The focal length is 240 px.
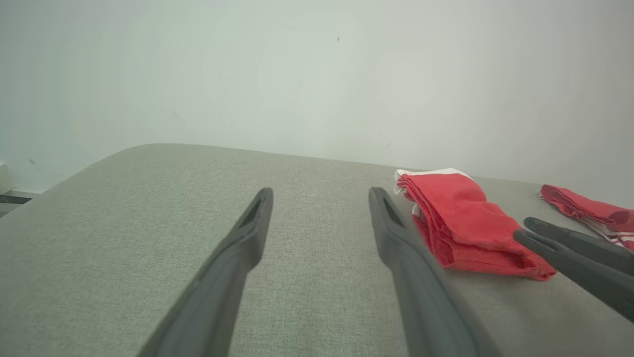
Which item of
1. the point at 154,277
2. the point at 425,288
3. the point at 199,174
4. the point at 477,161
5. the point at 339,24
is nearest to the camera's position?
the point at 425,288

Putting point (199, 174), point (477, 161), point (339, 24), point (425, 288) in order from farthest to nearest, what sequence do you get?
point (477, 161)
point (339, 24)
point (199, 174)
point (425, 288)

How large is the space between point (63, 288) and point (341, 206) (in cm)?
31.3

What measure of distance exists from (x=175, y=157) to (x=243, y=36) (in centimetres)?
33.7

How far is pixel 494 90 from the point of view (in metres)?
0.63

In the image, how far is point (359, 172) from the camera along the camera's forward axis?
1.545 ft

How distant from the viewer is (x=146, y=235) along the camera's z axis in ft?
0.88

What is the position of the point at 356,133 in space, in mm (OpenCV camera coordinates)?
(109, -153, 676)

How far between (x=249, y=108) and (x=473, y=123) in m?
0.63

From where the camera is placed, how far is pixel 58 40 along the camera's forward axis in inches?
21.45

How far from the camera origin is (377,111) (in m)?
0.65

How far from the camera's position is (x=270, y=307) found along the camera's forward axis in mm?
219

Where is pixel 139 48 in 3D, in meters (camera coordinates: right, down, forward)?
(-0.434, -0.341, 0.563)

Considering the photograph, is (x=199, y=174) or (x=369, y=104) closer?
(x=199, y=174)

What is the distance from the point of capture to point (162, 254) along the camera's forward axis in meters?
0.25

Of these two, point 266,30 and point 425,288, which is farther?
point 266,30

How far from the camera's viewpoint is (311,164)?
1.571 ft

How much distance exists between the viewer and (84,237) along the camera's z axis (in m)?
0.26

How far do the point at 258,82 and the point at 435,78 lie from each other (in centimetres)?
45.7

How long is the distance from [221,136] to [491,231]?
0.65 m

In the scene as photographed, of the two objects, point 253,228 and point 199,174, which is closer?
point 253,228

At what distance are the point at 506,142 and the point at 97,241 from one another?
941mm

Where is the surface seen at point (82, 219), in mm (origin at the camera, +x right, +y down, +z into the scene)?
(-285, 39, 278)
